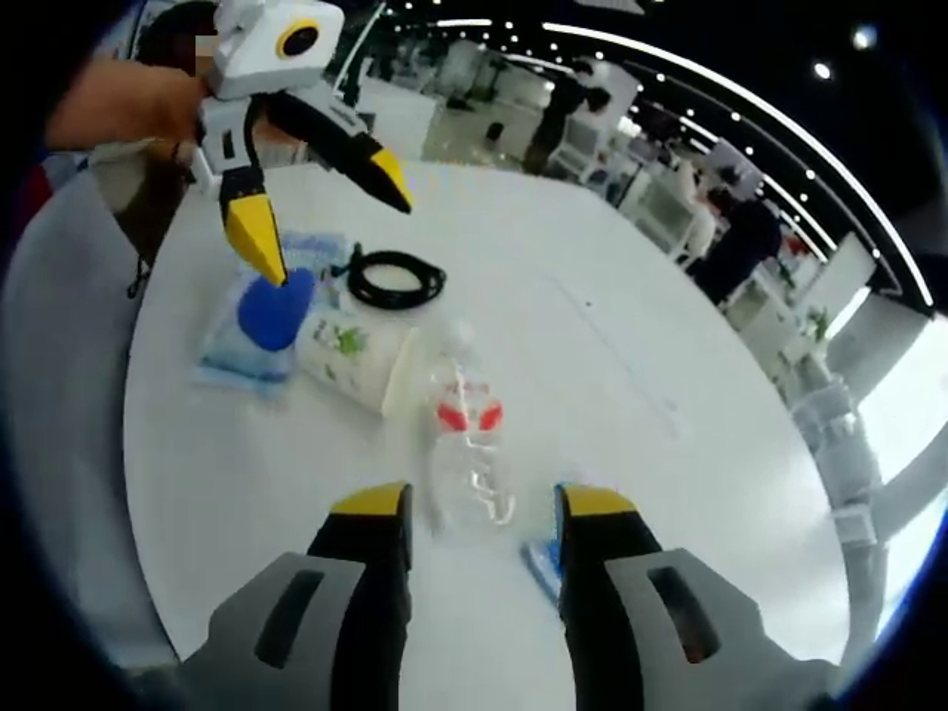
Query: Would you mind estimating how wide the bottle is in centimetres?
Result: 4.6 cm
